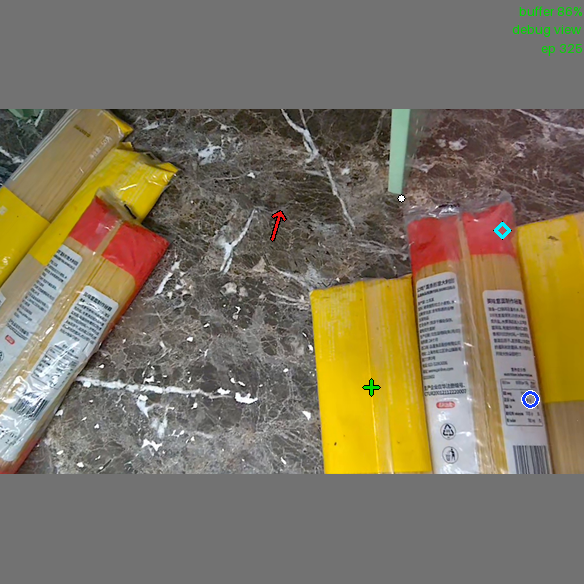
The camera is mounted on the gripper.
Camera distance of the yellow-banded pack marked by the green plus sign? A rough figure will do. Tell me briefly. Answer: 28 centimetres or so.
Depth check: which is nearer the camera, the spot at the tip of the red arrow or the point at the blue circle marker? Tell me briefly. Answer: The point at the blue circle marker, it seems.
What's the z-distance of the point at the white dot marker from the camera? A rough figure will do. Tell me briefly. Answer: The camera is 37 centimetres from the point at the white dot marker.
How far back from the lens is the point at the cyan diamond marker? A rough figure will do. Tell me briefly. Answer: The camera is 30 centimetres from the point at the cyan diamond marker.
